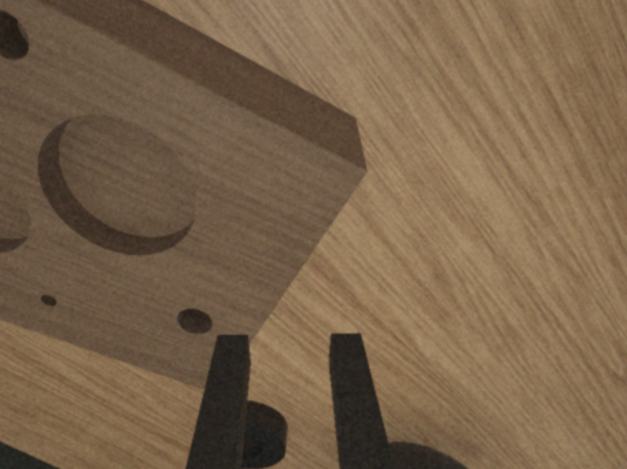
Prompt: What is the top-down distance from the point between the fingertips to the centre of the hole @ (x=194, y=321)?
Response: 0.055 metres

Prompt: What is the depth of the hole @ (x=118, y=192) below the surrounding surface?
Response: 0.013 metres

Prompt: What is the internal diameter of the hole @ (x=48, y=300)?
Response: 0.007 metres

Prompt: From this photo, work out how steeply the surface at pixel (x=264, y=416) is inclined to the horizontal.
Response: 90 degrees

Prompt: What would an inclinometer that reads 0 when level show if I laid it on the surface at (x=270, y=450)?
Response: 0 degrees

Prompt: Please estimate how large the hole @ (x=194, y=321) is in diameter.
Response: 0.016 metres

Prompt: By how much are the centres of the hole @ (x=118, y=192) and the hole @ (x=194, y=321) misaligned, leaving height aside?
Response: 0.066 metres

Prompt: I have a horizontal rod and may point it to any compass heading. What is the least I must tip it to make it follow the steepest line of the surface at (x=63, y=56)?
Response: 0 degrees

